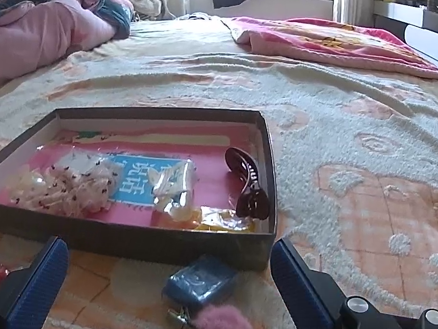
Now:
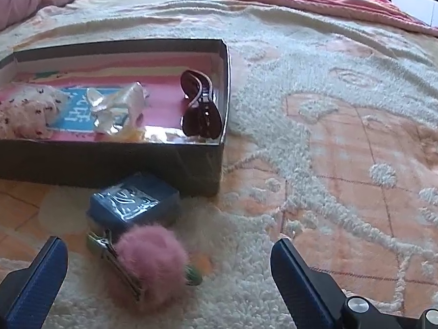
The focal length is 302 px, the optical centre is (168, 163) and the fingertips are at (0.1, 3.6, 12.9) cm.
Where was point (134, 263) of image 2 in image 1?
out of view
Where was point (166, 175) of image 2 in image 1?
[225, 256]
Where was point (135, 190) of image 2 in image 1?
[204, 273]
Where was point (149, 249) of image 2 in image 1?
[226, 327]
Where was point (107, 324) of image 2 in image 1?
out of view
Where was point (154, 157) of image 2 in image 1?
[217, 244]
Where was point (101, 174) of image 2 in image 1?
[169, 253]
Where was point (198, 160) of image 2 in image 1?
[254, 245]
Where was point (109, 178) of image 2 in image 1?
[176, 258]
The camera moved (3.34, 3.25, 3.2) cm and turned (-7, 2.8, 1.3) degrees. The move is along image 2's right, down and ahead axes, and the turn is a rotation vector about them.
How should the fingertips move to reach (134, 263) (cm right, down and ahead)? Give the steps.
Match in image 1: out of view, so can't triangulate
Depth by eye: about 11.6 cm
Right of the camera: about -1.3 cm
Down from the camera: about 4.0 cm
From the fingertips = (right, down, depth) - fingertips = (-1.3, 4.0, 11.6) - (0.1, 3.6, 12.9) = (-1.4, 0.4, -1.3) cm
Is that point where the fingertips would close? yes
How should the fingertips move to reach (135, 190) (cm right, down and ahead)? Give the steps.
Match in image 1: (204, 273)
Lens distortion: small
Without the rotation = (204, 273) rotated by (7, -2.8, -1.3) degrees = (190, 232)
Parallax in x = 190 - 135 = 55 px
Pixels from centre = 190 - 168 = 22 px
Depth = (focal length * move right - pixels from centre * move ahead) / parallax = (302 * 3.34 - 22 * 3.2) / 55 = (1008.68 - 70.4) / 55 = 938.28 / 55 = 17.1 cm
Right of the camera = (x - centre x) * depth / focal length = (135 - 168) * 17.1 / 302 = -1.9 cm
Down from the camera = (y - centre y) * depth / focal length = (190 - 163) * 17.1 / 302 = 1.5 cm
From the fingertips = (right, down, depth) - fingertips = (-1.9, 1.5, 17.1) - (0.1, 3.6, 12.9) = (-2.0, -2.1, 4.2) cm
Is that point where the fingertips would close? no
